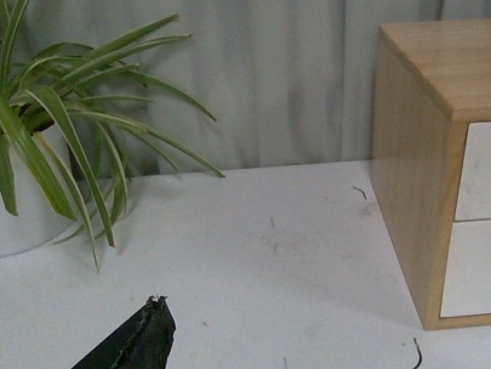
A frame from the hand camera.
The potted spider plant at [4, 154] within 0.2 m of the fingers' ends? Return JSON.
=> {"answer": false}
